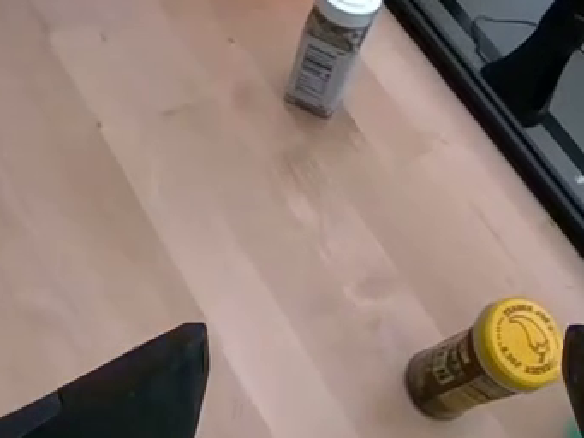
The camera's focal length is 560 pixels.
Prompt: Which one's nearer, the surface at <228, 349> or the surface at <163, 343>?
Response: The surface at <163, 343>

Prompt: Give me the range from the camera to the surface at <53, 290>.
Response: About 34.9cm

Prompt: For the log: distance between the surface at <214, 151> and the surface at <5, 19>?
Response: About 18.9cm

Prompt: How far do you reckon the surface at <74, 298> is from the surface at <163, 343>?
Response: About 28.1cm

